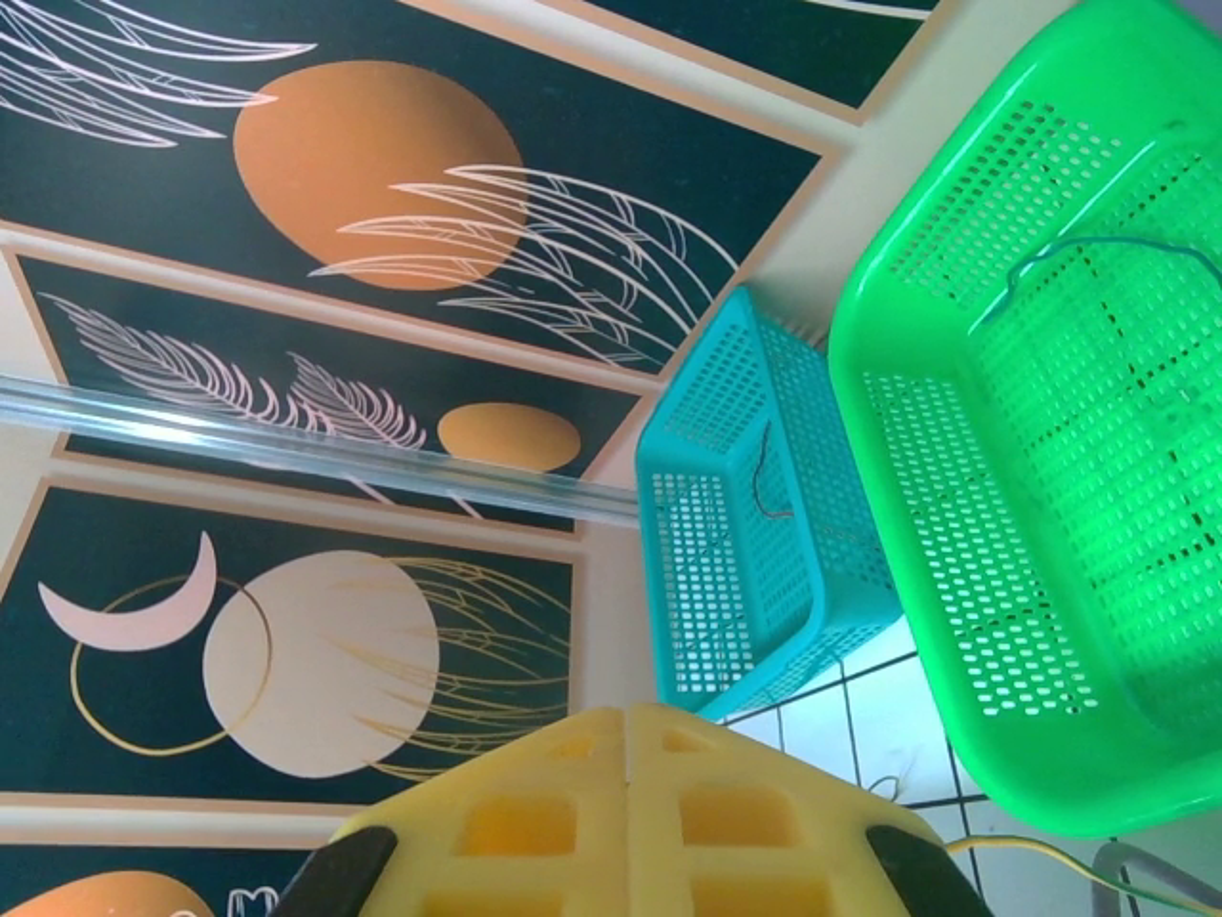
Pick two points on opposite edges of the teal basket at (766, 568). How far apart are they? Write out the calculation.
True size ≈ 33.6 cm
Edge pixels: (691, 355), (792, 693)
Size in pixels = √((792 − 691)² + (693 − 355)²) = 353 px
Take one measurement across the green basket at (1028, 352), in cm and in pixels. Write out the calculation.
True size ≈ 40.1 cm
Edge pixels: (1026, 48), (1026, 820)
Size in pixels = 820 − 48 = 772 px
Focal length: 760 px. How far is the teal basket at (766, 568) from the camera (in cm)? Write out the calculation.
Distance = focal length × true size / size in pixels = 760 × 33.6 / 353 = 72.3 cm
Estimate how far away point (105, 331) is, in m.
0.759
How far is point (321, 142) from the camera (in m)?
0.565
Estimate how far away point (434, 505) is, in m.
0.981
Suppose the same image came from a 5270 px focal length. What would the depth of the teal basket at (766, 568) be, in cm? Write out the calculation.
Distance = focal length × true size / size in pixels = 5270 × 33.6 / 353 = 501.6 cm
